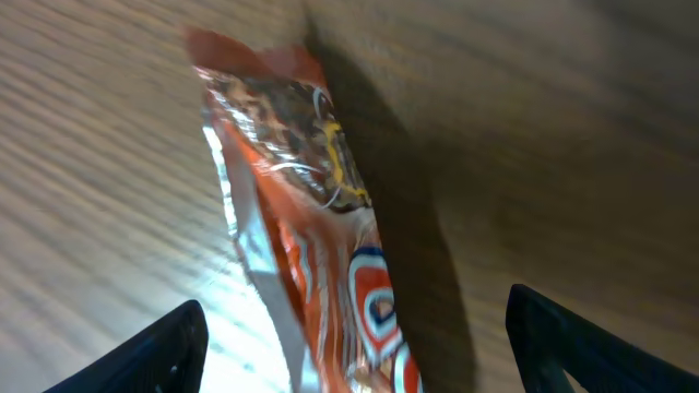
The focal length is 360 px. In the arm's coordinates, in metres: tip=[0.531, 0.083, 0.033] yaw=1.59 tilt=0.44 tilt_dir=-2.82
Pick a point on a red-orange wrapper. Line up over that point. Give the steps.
Red-orange wrapper: pixel (317, 251)
Going straight down, the gripper lands at: (348, 317)
Error right in the image ~ -0.011 m
Error up in the image ~ 0.018 m
Image right, in the arm's axes = (cos(yaw), sin(yaw)) = (cos(1.59), sin(1.59)) = (-0.019, 1.000)
Image up, in the arm's axes = (-sin(yaw), cos(yaw)) = (-1.000, -0.019)
Move = error right * image right + error up * image up = -0.011 * (-0.019, 1.000) + 0.018 * (-1.000, -0.019) = (-0.018, -0.011) m
Goal = tip + move = (0.531, 0.083) + (-0.018, -0.011) = (0.513, 0.072) m
Length of the move = sqrt((-0.018)**2 + (-0.011)**2) = 0.021 m
Lined up before moving (within 0.02 m)? 0.021 >= 0.02, so no
